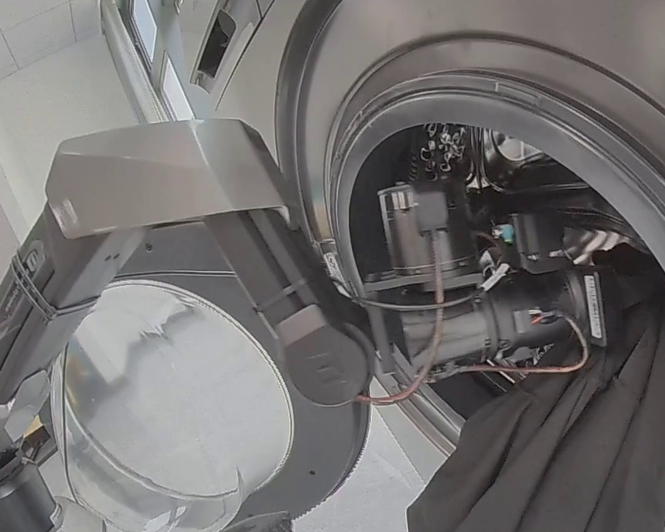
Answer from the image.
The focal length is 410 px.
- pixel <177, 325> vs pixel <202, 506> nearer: Pixel <177, 325>
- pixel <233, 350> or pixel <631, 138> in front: Pixel <631, 138>
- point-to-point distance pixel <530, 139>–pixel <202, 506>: 57.4 cm
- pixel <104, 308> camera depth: 43.4 cm
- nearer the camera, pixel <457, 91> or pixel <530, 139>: Pixel <530, 139>
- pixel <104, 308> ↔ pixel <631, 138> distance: 48.1 cm
